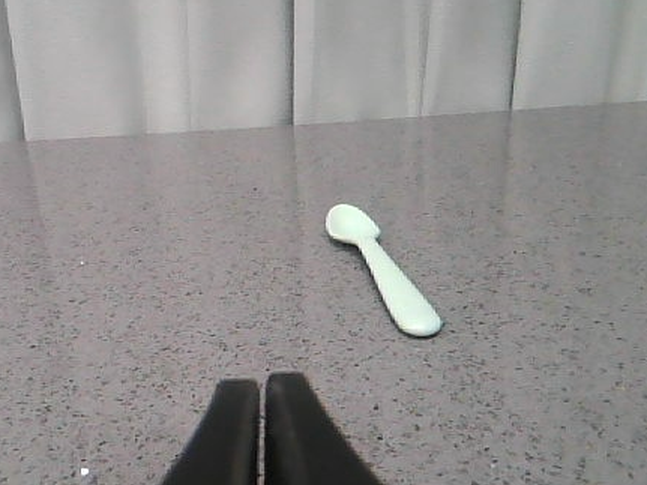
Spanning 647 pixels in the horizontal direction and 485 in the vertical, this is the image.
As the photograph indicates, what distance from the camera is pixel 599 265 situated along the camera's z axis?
0.430 m

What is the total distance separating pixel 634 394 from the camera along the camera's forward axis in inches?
12.37

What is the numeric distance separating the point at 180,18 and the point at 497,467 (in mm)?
554

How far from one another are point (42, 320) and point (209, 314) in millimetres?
87

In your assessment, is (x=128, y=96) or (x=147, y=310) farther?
(x=128, y=96)

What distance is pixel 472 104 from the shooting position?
779 millimetres

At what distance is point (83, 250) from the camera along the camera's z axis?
1.503 ft

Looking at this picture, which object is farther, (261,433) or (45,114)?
(45,114)

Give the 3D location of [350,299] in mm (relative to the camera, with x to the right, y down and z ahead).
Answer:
(14, 30, 393)

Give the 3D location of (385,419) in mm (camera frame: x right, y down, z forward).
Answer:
(24, 70, 297)

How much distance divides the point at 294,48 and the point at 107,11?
7.22 inches

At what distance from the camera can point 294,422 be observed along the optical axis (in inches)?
3.85

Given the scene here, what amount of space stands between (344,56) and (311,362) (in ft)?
1.536

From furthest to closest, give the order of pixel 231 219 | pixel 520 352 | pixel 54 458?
pixel 231 219 > pixel 520 352 > pixel 54 458

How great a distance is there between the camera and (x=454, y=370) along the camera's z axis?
1.083 ft

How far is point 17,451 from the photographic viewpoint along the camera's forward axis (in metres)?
0.280

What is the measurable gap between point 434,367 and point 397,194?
233 millimetres

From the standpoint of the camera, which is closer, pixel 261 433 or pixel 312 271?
pixel 261 433

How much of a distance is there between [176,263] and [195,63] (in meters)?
0.337

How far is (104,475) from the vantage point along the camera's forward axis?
0.879ft

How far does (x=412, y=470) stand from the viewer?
0.269m

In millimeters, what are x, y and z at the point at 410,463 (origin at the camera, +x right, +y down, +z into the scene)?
(31, 80, 273)

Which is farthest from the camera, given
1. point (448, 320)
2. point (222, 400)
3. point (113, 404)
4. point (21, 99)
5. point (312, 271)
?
point (21, 99)
